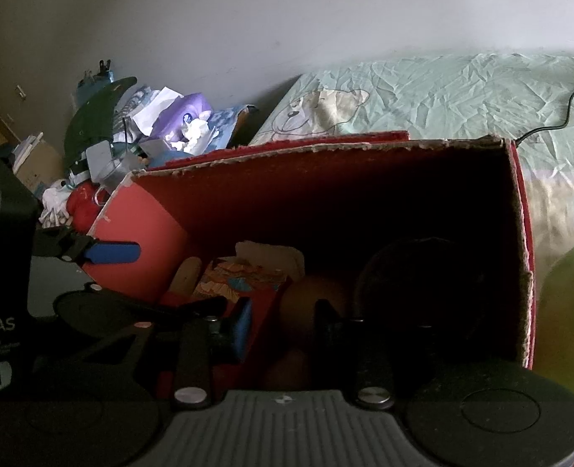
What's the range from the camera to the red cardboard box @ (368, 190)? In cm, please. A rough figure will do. 17
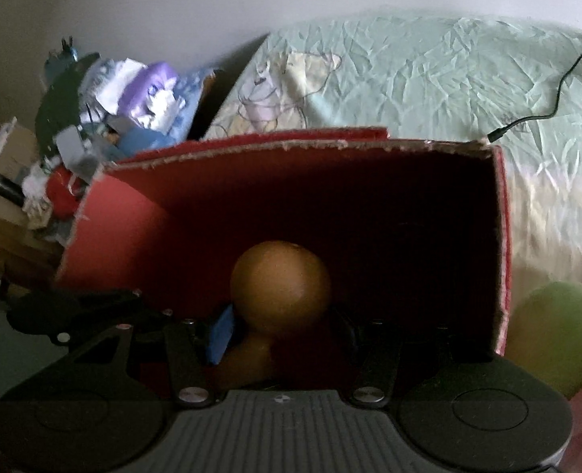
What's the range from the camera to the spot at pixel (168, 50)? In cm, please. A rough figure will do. 58
